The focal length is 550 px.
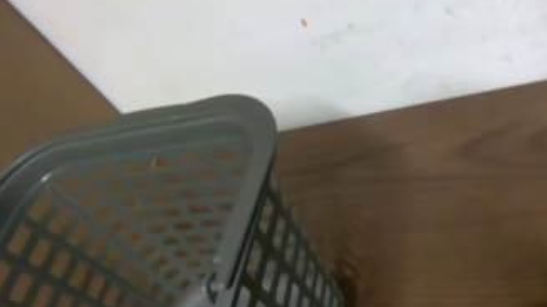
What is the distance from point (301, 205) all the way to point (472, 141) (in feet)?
0.782

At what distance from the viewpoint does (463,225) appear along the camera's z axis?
0.586 m

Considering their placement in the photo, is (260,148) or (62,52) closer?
(260,148)

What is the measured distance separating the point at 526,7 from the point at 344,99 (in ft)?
0.910

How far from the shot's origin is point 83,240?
58.4cm

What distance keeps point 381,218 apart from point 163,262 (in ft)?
0.838

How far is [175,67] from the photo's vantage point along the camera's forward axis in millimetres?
809

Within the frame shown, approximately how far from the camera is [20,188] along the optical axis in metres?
0.540

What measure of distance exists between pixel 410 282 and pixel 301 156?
0.906 ft

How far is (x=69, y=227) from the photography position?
22.60 inches

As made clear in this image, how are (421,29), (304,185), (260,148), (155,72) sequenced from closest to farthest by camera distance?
(260,148), (421,29), (304,185), (155,72)

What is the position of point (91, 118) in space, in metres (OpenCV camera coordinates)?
(-0.256, -0.049, 0.856)

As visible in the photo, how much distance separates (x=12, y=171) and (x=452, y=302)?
0.433m

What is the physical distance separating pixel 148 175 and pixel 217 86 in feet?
1.012

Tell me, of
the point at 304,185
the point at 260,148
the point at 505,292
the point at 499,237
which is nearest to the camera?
the point at 260,148

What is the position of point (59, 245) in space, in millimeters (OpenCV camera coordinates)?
(-202, 90, 568)

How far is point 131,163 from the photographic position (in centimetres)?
52.3

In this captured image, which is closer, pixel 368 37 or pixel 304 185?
pixel 368 37

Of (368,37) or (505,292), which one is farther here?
(368,37)

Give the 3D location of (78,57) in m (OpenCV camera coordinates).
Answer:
(-0.266, -0.132, 0.836)

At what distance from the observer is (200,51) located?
772mm

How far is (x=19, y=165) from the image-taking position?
21.12 inches

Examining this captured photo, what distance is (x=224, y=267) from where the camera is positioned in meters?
0.334
